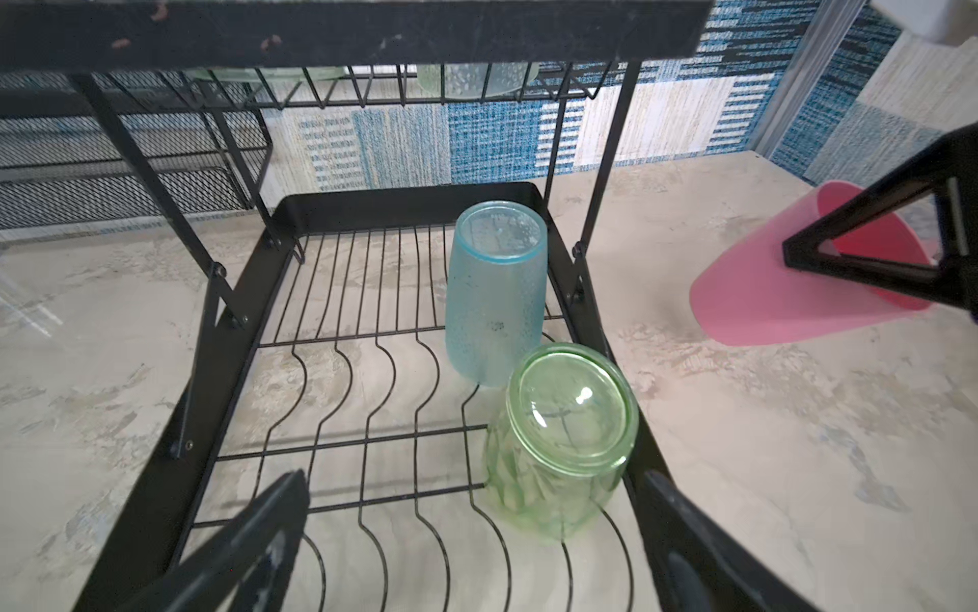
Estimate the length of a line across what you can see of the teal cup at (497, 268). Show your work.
True size ≈ 13.2 cm
Opposite edges: (490, 387), (501, 201)
Size in pixels = √((501 − 490)² + (387 − 201)²) = 186 px
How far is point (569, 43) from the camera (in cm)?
12.2
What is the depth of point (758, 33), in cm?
50.3
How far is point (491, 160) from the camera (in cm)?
53.9
